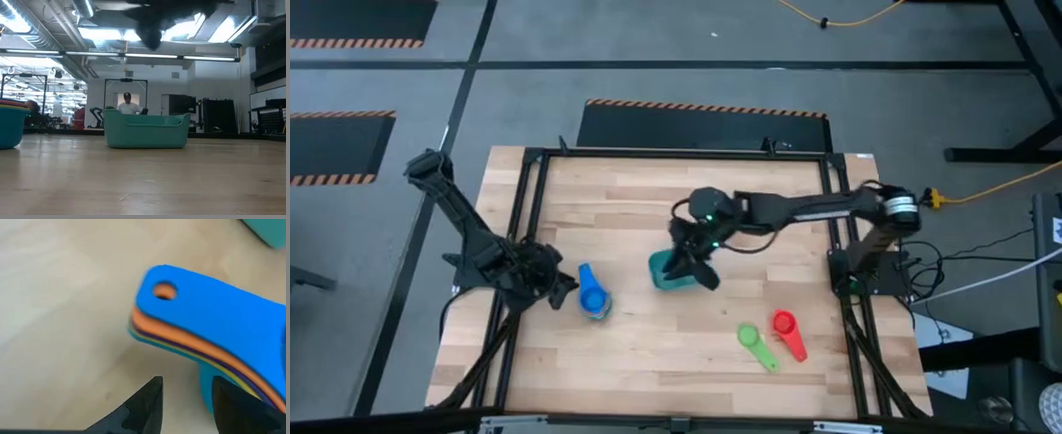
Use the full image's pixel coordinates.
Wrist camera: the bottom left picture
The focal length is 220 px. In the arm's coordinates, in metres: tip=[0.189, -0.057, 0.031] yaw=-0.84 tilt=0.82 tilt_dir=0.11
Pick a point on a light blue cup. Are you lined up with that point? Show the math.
Light blue cup: at (254, 350)
Spot straight below the gripper: (147, 391)
Offset right in the image ≈ 0.023 m
Offset up in the image ≈ 0.015 m
Image right, in the arm's axes = (cos(yaw), sin(yaw)) = (cos(-0.84), sin(-0.84)) = (0.667, -0.745)
Image up, in the arm's axes = (-sin(yaw), cos(yaw)) = (0.745, 0.667)
Move = offset right · image right + offset up · image up = 0.023 · (0.667, -0.745) + 0.015 · (0.745, 0.667) = (0.027, -0.007) m
New position = tip + move = (0.189, -0.057) + (0.027, -0.007) = (0.216, -0.064) m
Distance to move = √(0.027² + (-0.007)²) = 0.028 m
Lined up (within 0.02 m)? 0.028 ≥ 0.02, so no
